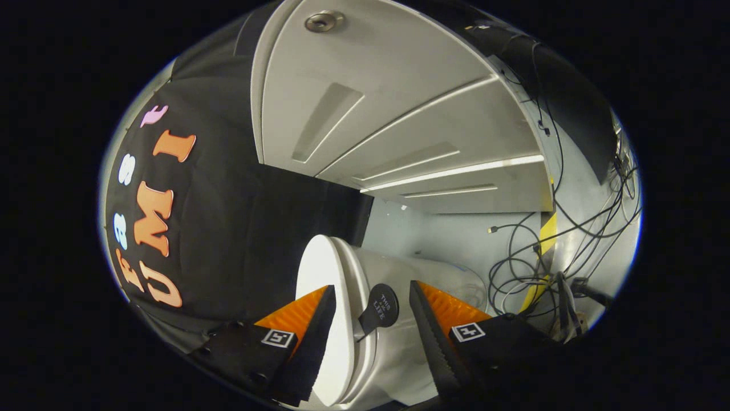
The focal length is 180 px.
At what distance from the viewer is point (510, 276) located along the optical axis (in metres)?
0.242

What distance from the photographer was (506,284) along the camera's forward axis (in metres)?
0.243

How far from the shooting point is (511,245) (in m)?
0.262

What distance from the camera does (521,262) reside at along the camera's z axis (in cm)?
23.3
